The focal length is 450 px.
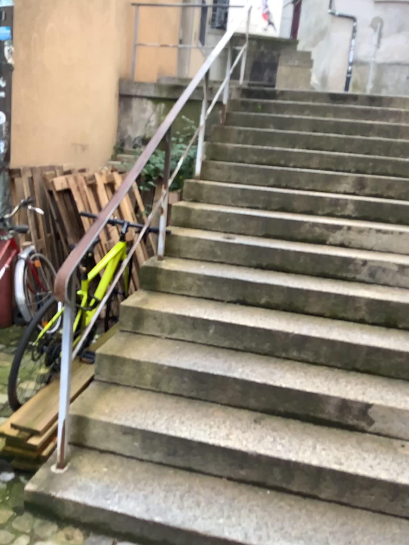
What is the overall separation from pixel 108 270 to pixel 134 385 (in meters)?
0.77

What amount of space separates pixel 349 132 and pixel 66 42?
2.82 metres

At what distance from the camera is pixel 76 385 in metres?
2.35

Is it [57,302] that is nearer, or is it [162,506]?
[162,506]

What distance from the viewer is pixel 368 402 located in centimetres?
214

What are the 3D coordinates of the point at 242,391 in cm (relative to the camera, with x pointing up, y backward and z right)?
(-62, -222, 19)

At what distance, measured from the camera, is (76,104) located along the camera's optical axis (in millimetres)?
4371

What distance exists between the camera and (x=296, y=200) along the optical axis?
3.62 m

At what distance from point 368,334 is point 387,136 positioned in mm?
2543

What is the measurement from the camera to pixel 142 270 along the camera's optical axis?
292cm

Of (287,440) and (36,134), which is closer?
(287,440)

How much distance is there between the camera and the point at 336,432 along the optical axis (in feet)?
6.96

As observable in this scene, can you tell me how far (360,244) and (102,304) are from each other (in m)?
1.81

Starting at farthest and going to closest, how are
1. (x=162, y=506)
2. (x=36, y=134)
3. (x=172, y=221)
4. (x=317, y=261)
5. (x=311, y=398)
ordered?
(x=36, y=134)
(x=172, y=221)
(x=317, y=261)
(x=311, y=398)
(x=162, y=506)

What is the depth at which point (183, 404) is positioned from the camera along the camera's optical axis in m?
2.24

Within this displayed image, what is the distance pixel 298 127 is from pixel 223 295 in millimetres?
2694

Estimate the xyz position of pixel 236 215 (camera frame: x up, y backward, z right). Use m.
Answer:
(0.39, -3.36, 0.25)

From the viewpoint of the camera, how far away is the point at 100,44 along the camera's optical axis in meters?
4.78

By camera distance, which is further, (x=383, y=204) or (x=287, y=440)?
(x=383, y=204)

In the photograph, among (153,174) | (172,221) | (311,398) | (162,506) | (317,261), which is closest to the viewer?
(162,506)

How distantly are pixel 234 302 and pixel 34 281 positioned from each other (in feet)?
4.71

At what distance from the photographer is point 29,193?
3.53m

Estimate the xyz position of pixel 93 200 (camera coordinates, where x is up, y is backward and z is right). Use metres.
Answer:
(0.54, -3.65, -0.90)
